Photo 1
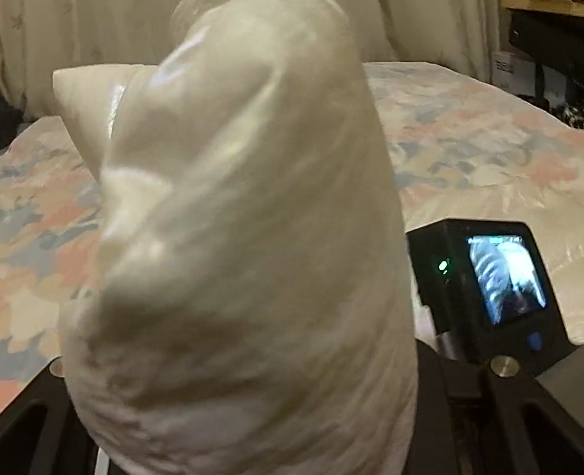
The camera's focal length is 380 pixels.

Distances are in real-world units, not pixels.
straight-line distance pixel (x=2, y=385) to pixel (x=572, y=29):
1905 mm.
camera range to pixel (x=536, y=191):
546 mm.
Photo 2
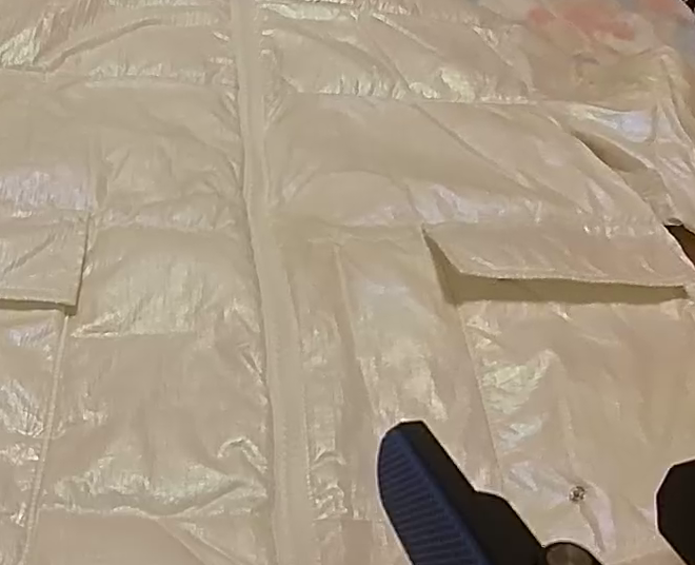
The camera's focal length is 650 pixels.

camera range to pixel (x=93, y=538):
256 mm.
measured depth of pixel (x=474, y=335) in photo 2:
372 mm.
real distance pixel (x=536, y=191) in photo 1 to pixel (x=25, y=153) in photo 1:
1398 mm.
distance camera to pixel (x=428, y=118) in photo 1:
880 mm.
